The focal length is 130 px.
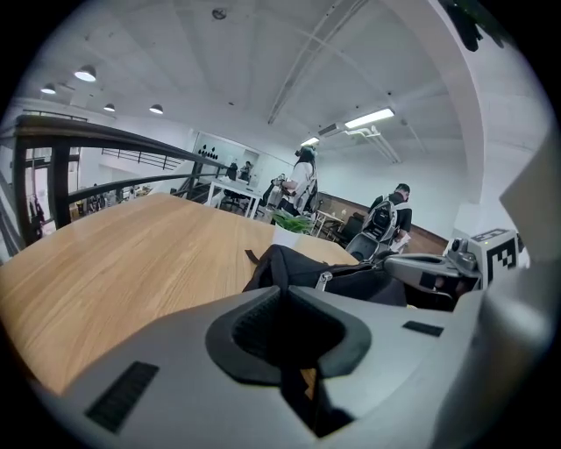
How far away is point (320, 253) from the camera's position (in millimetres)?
634

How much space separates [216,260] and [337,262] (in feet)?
1.748

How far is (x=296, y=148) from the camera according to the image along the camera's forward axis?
17.830 feet

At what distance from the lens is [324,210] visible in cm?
477.0

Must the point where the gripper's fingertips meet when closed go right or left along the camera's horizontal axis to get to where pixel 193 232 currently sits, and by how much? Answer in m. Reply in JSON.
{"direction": "left", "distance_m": 0.291}

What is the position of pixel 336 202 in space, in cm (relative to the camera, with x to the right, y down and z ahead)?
(190.5, -73.7, 433.2)

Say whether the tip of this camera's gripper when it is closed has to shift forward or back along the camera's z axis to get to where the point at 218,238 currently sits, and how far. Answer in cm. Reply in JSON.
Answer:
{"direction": "forward", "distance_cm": 30.2}

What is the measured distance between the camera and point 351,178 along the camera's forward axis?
3894mm

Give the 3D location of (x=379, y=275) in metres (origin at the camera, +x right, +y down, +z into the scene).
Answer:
(0.152, 0.081, 0.169)

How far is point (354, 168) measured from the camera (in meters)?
3.805

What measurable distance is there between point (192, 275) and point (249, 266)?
14.8 centimetres

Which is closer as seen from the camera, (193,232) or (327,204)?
(193,232)

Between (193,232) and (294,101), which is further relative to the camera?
(294,101)

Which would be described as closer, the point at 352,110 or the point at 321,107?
the point at 352,110

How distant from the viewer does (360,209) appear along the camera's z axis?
3392 millimetres

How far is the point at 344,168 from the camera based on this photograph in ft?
13.771

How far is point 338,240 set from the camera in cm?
358.4

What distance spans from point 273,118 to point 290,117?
0.791 metres

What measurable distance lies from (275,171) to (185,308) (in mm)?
6073

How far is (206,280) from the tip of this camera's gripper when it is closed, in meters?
0.224

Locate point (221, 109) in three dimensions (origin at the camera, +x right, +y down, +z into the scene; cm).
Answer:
(-247.3, -475.7, 419.5)

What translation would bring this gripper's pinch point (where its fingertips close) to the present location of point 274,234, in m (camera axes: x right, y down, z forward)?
(-0.030, -0.013, 0.366)

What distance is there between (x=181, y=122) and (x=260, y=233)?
680.8 cm

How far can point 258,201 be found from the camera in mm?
1995

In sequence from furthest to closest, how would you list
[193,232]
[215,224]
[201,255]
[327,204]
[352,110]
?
[327,204] → [352,110] → [215,224] → [193,232] → [201,255]

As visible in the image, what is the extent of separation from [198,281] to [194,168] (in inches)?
61.04

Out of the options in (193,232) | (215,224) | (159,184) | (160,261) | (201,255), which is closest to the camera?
(160,261)
